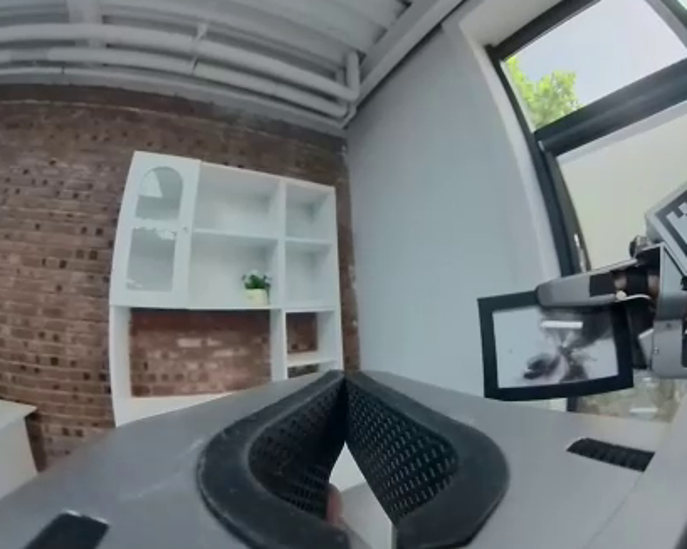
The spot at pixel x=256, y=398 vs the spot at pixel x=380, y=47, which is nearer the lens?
The spot at pixel x=256, y=398
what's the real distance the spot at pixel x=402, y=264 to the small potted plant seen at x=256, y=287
2.6 ft
